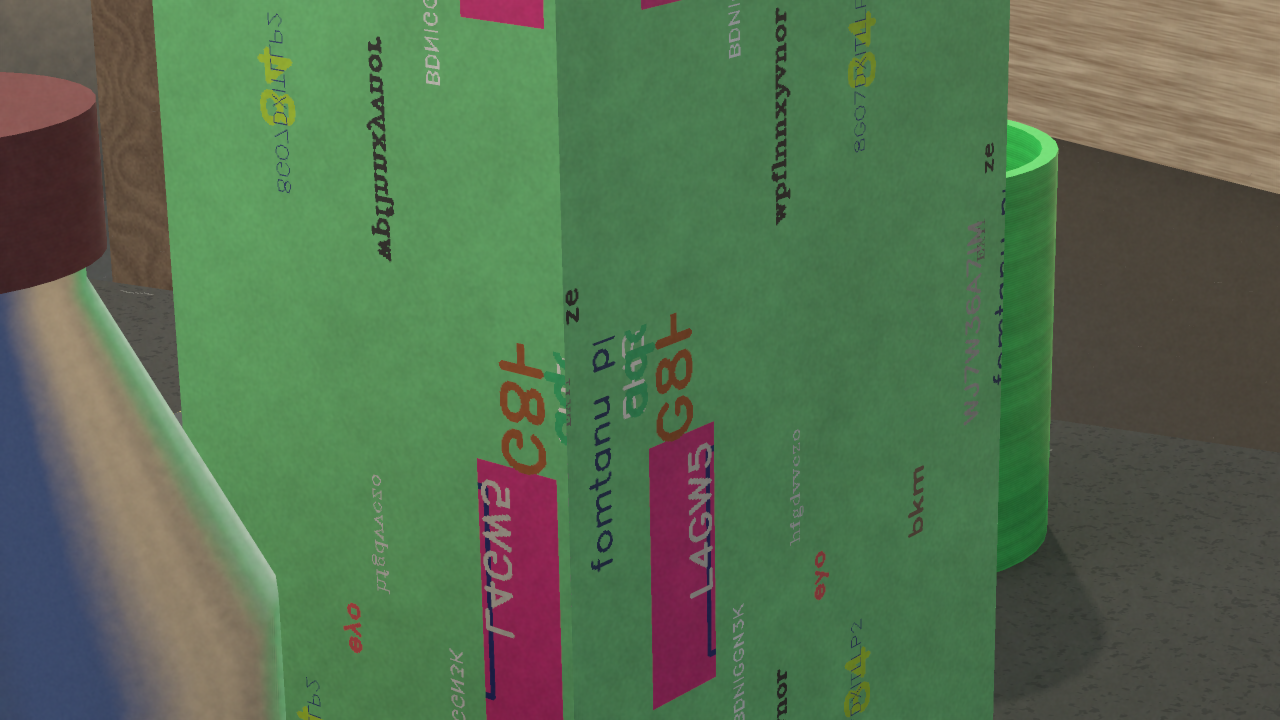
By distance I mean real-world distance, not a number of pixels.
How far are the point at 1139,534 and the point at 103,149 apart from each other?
176.8 centimetres

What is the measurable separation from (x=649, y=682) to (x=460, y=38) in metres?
0.08

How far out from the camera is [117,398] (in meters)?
0.24

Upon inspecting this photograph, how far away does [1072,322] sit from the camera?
2898mm

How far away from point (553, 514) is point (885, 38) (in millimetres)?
77

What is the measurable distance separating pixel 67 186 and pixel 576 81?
0.09m

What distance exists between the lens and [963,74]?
366 mm

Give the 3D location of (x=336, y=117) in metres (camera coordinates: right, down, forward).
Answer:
(-0.036, -0.028, 0.327)

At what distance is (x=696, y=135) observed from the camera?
324 millimetres

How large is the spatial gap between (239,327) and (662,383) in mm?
57

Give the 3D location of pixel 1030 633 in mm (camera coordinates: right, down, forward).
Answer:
(71, 49, 505)

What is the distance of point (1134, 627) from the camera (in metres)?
0.51

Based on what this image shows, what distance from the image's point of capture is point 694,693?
345mm

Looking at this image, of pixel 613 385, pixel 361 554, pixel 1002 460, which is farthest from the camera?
pixel 1002 460

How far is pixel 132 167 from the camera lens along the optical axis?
221.8cm

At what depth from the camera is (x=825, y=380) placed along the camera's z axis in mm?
354

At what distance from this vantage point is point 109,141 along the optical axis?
87.45 inches

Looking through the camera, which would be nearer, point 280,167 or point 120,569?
point 120,569

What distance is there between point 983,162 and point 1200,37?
3.15 meters

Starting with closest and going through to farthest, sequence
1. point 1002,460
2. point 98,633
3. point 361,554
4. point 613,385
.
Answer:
1. point 98,633
2. point 613,385
3. point 361,554
4. point 1002,460

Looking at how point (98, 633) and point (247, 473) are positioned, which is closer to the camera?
point (98, 633)

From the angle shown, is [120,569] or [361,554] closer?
[120,569]

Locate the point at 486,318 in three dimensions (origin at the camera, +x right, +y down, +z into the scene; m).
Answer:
(-0.018, -0.005, 0.319)
